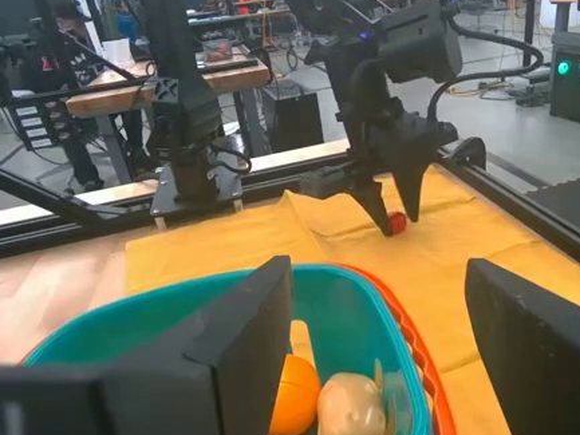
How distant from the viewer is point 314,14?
0.414 meters

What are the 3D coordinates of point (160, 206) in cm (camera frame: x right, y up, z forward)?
(-17.2, 1.5, 61.4)

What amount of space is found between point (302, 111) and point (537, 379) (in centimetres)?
240.5

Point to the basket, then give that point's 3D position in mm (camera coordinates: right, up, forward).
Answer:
(153,323), at (-88, -69, 301)

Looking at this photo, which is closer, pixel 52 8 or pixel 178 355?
pixel 178 355

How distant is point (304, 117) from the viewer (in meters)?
2.415

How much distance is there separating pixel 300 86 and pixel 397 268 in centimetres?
220.6

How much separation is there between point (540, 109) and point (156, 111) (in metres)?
3.343

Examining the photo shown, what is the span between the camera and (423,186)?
58.3 cm

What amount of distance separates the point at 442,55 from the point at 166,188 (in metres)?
0.436

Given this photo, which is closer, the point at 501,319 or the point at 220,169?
the point at 501,319

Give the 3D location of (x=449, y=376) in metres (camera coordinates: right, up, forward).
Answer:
(0.118, -0.118, 0.312)

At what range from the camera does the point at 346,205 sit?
573 mm

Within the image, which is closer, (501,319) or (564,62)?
(501,319)

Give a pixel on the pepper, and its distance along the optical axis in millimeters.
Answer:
(395, 222), 489 millimeters

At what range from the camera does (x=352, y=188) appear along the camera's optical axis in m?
0.455

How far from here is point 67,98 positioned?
1718 mm

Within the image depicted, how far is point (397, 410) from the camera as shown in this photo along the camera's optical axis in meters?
0.250

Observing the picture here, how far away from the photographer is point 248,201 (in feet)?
2.063
